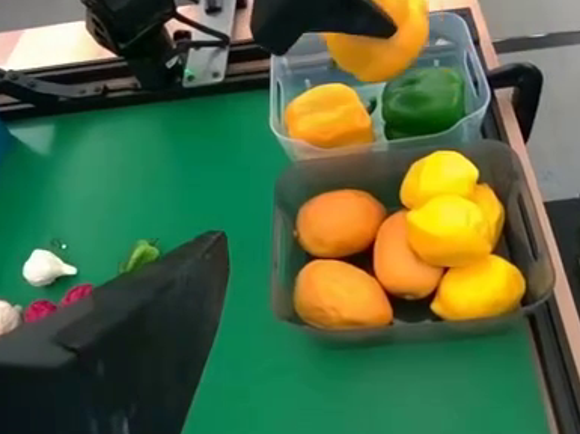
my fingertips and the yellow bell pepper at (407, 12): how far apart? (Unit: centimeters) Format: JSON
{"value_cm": 27.4}
